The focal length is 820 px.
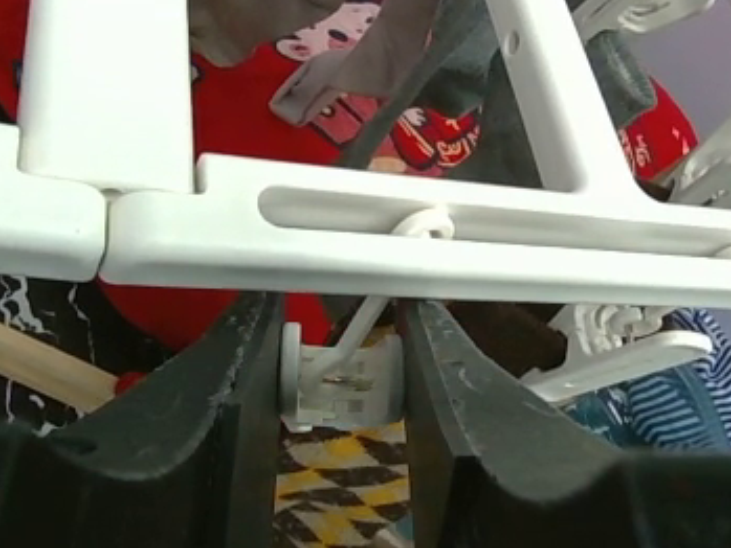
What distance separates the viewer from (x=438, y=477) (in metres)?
0.077

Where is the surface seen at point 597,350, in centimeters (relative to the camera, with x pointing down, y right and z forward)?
(1.8, 5.5, 19.6)

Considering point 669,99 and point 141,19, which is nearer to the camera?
point 141,19

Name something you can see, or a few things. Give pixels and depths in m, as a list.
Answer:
- white clip [331,377]: 0.137 m

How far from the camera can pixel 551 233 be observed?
138mm

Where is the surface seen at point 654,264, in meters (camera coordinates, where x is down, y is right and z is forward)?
(-0.002, 0.050, 0.141)

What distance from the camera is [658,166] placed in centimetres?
74.7

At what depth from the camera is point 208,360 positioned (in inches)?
4.04

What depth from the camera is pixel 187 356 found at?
0.104m

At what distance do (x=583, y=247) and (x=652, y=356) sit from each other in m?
0.058

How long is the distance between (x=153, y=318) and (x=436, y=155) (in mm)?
239

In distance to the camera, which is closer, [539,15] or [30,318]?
[539,15]

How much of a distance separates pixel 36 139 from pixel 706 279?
112mm

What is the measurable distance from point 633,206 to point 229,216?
0.075m

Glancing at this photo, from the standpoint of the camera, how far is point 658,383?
0.783 m

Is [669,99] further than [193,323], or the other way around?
[669,99]

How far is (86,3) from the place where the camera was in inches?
4.83

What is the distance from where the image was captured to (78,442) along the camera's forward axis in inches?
2.93
